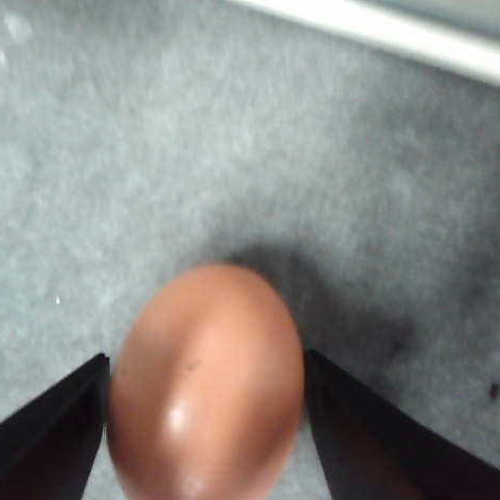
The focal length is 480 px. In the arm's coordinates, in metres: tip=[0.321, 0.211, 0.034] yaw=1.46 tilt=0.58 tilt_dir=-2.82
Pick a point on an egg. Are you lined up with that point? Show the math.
Egg: pixel (204, 396)
Spot straight below the gripper: (209, 367)
Offset right in the picture ≈ 0.007 m
Offset up in the picture ≈ -0.002 m
Picture right, in the arm's axes = (cos(yaw), sin(yaw)) = (cos(1.46), sin(1.46)) = (0.111, 0.994)
Picture up, in the arm's axes = (-sin(yaw), cos(yaw)) = (-0.994, 0.111)
Move = offset right * picture right + offset up * picture up = 0.007 * (0.111, 0.994) + (-0.002) * (-0.994, 0.111) = (0.003, 0.007) m
New position = tip + move = (0.321, 0.211) + (0.003, 0.007) = (0.324, 0.218) m
Length of the move = sqrt(0.003^2 + 0.007^2) = 0.008 m
Lined up (within 0.02 m)? 0.008 < 0.02, so yes
